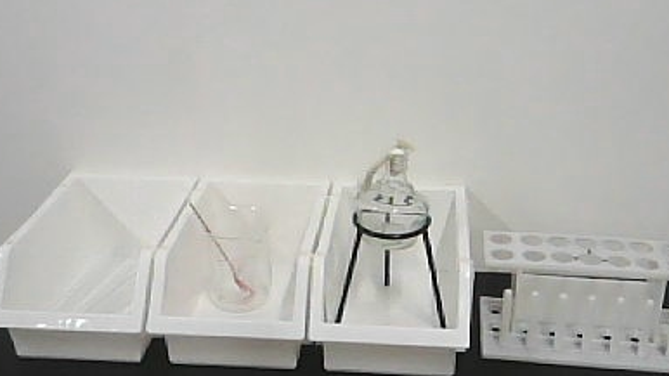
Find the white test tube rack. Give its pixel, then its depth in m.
(572, 298), 0.900 m
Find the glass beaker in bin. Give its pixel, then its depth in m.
(240, 236), 1.015 m
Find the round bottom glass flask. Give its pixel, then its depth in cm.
(392, 213), 90.4 cm
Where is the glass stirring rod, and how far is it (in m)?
(241, 283), 0.966 m
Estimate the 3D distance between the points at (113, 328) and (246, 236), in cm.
22.4
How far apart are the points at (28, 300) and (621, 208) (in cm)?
65.9
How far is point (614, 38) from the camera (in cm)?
90.2
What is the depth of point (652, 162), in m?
0.96
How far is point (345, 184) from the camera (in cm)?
99.5
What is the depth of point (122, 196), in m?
1.02
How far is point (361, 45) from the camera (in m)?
0.93
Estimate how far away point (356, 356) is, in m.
0.84
